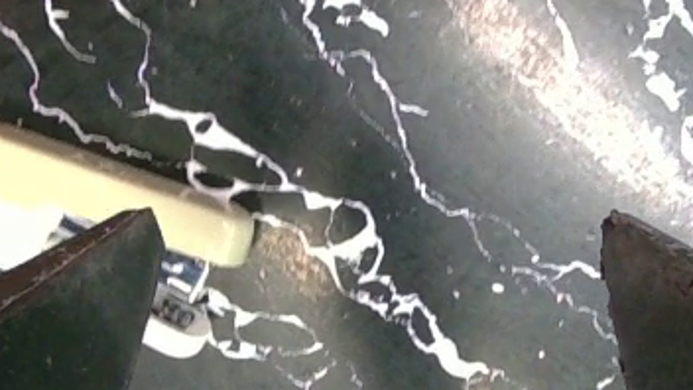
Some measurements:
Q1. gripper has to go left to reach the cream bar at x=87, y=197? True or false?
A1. true

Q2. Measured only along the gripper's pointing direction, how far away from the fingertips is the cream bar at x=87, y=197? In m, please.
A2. 0.060 m more.

